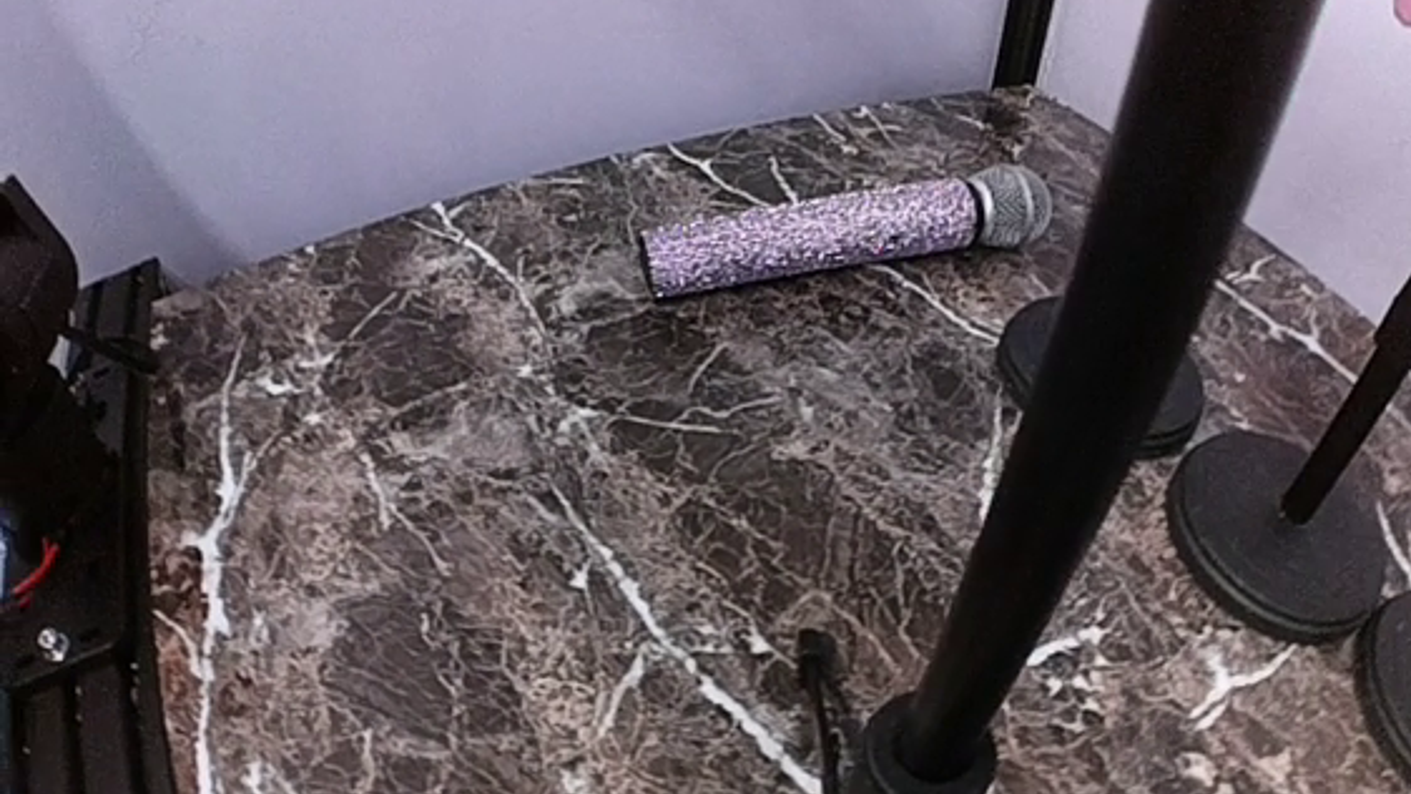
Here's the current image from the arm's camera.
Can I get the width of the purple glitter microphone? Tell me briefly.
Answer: Maybe 3.8 cm.
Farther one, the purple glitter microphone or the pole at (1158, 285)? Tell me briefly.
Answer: The purple glitter microphone is deeper.
